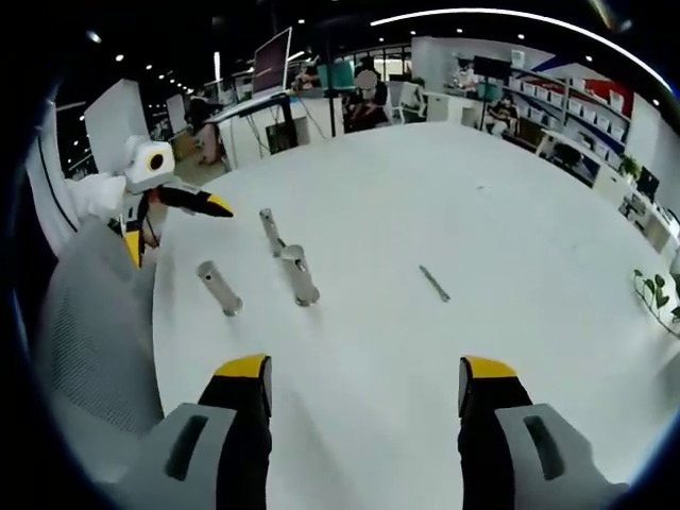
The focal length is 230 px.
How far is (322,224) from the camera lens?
12.25 inches

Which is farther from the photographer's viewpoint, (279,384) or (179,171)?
(179,171)

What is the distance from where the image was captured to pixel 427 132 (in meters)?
0.675

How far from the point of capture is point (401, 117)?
2088 mm

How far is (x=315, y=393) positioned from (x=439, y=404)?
101mm

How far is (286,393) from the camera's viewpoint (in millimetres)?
156

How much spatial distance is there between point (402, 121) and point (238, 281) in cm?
251.8

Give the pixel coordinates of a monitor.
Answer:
(271, 58)

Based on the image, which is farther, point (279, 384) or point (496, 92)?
point (496, 92)

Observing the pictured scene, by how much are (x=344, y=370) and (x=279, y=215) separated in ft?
0.842

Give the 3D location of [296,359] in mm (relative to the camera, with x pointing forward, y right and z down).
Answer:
(179, -49, 88)

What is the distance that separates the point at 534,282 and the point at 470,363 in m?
0.214

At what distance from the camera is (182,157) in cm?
356.9

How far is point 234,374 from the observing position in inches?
3.04

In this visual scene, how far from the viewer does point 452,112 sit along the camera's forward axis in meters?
2.498

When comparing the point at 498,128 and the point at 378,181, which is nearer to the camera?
the point at 378,181

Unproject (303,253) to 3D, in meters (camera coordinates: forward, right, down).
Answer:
(0.178, -0.040, -0.005)

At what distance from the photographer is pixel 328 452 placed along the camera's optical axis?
12.2 cm
